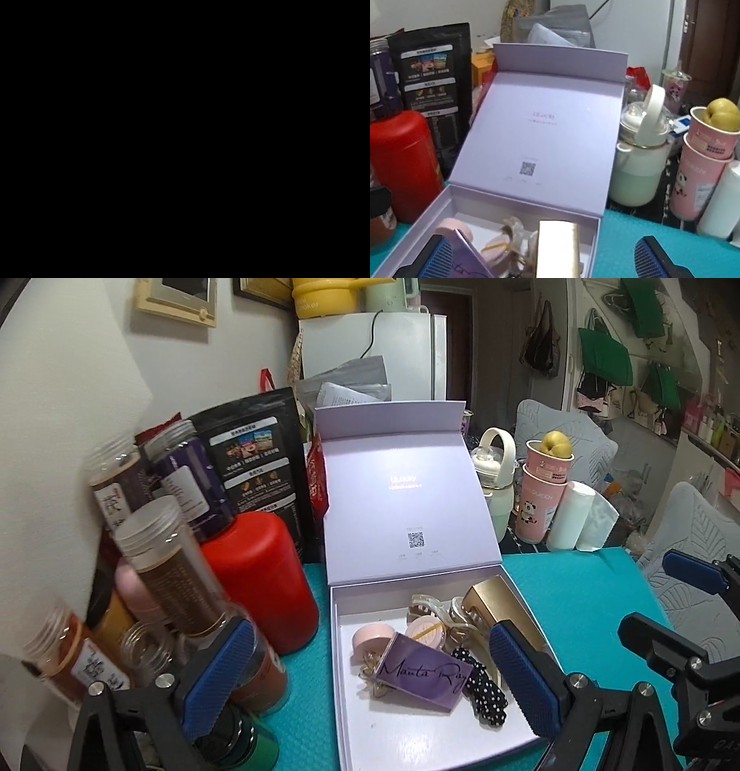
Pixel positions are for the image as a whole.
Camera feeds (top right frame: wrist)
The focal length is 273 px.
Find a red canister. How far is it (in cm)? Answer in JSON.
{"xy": [403, 163], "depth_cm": 34.0}
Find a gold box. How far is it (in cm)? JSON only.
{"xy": [558, 266], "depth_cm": 26.4}
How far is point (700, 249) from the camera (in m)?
0.344
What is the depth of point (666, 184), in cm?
49.7
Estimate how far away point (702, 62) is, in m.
3.059
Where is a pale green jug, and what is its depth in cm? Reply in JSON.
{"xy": [638, 169], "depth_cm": 38.9}
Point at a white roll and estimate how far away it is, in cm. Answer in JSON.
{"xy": [728, 198], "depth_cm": 33.1}
